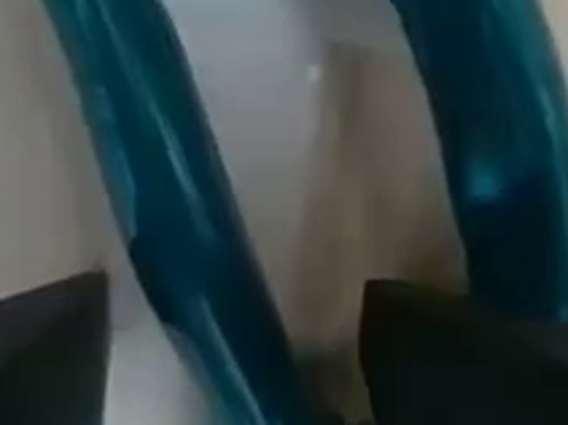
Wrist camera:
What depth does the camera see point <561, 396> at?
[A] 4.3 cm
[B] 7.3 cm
[B] 7.3 cm
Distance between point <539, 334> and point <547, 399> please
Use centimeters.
1.0 cm
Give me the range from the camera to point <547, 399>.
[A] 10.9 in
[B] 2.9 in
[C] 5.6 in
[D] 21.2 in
[B] 2.9 in
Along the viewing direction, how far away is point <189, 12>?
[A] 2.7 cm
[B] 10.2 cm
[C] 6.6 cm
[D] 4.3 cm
[B] 10.2 cm
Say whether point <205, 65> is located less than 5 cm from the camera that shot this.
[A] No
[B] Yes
[A] No
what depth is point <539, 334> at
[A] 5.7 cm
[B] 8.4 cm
[B] 8.4 cm
